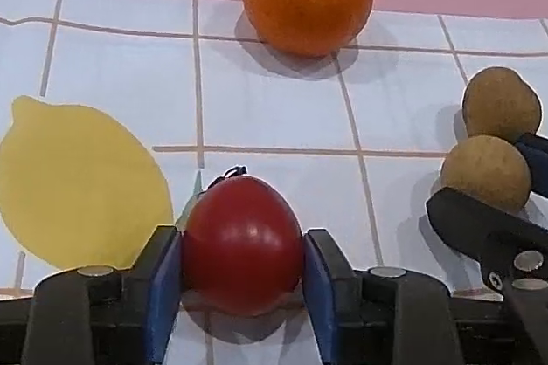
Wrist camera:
> Estimate the camera's range to the small red fruit at (242, 239). Give it in mm.
135 mm
> How wide is the small red fruit at (242, 239) where the fingers would close on it in mm?
29 mm
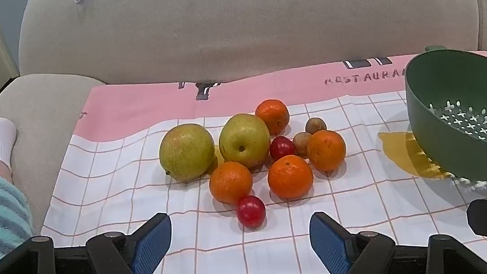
> Estimate the camera's range to the green colander at (479, 120). Give it in mm.
376 mm
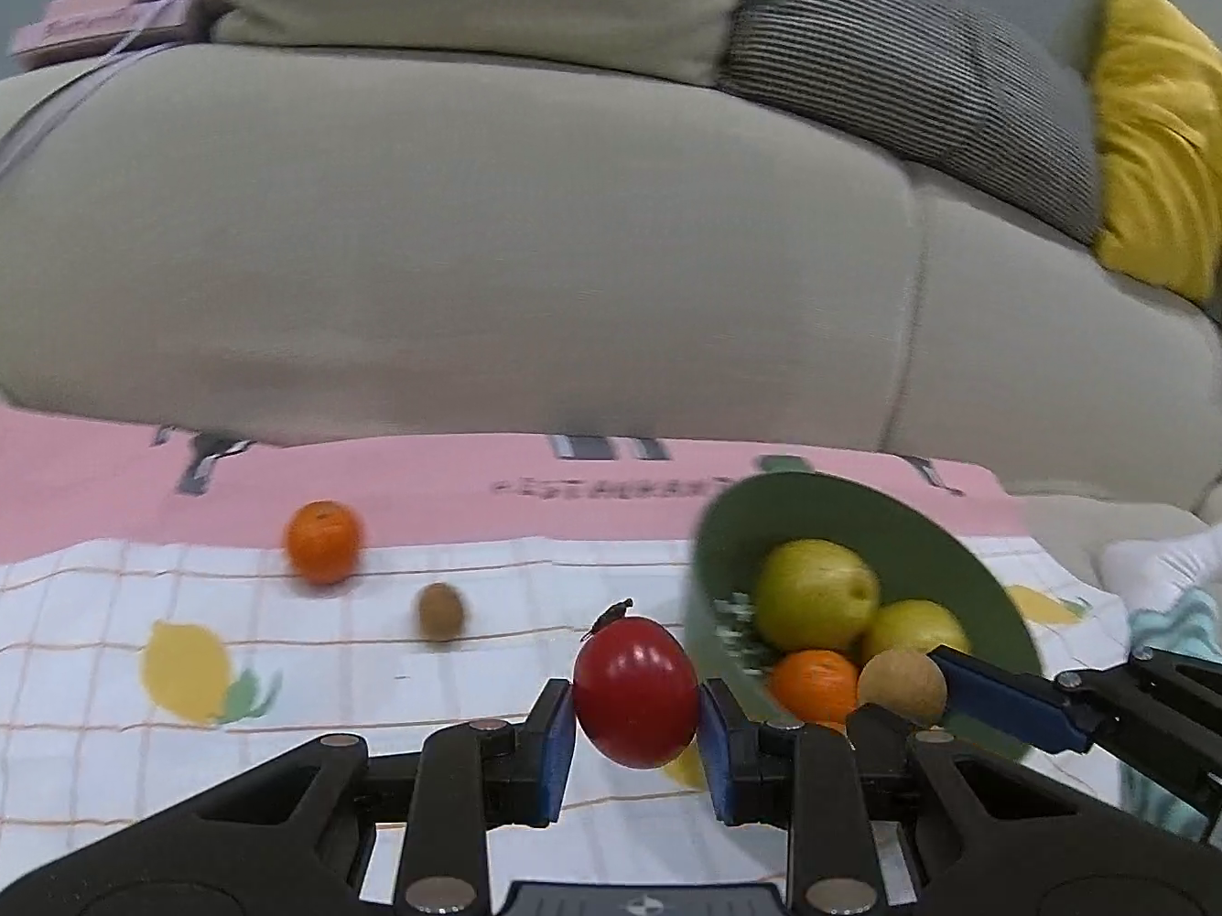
> Estimate the camera's range to the red tomato at (637, 693). Give it in mm.
136 mm
